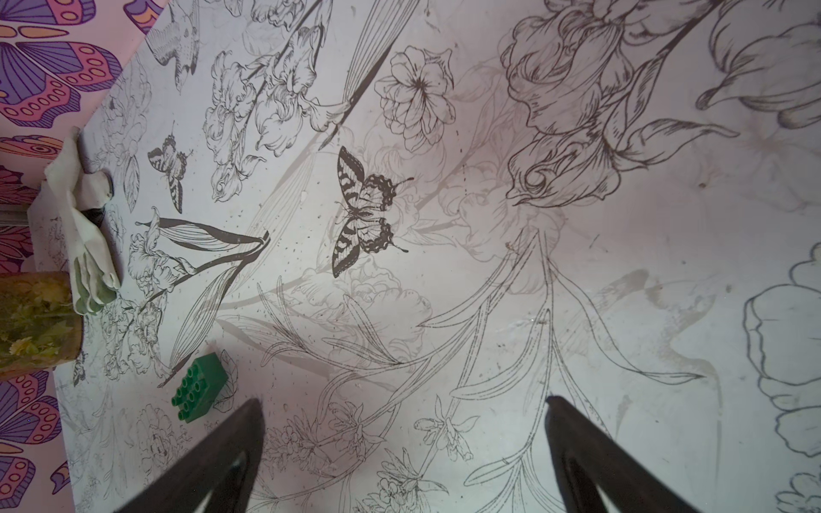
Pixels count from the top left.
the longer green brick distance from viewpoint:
11 in
